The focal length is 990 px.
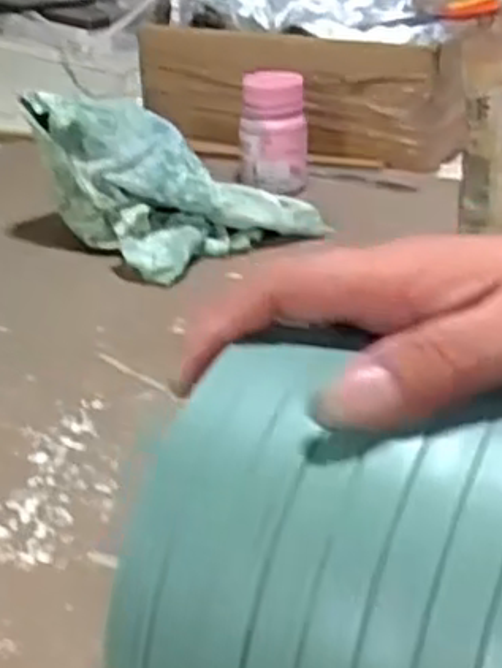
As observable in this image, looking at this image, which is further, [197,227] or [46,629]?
[197,227]

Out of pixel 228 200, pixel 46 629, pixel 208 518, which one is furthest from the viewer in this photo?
pixel 228 200

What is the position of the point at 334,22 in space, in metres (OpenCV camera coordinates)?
(0.092, -0.345, 1.101)

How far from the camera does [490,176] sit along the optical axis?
0.685 m

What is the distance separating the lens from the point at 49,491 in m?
0.513

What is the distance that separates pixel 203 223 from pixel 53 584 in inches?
15.02

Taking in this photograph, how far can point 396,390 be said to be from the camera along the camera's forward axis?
0.242 metres

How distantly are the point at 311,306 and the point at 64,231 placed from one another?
0.559 meters

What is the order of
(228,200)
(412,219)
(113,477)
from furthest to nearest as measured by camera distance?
(412,219), (228,200), (113,477)

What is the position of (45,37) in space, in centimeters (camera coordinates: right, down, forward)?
(-30.8, -44.6, 145.2)

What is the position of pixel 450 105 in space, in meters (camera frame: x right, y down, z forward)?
(0.184, -0.213, 0.938)

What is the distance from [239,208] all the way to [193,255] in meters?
0.053

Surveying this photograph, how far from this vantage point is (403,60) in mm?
920

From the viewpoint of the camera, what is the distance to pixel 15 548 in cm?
47.4

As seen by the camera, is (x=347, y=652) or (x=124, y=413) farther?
(x=124, y=413)

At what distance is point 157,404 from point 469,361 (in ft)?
1.191

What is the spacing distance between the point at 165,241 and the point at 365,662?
21.19 inches

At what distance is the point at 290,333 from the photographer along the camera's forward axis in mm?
278

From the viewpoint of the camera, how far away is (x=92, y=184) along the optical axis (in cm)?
74.6

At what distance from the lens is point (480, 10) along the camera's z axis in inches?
40.37

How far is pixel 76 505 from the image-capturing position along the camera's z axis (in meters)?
0.503

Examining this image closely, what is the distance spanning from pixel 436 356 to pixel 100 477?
0.315m

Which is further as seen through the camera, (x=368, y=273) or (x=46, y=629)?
(x=46, y=629)
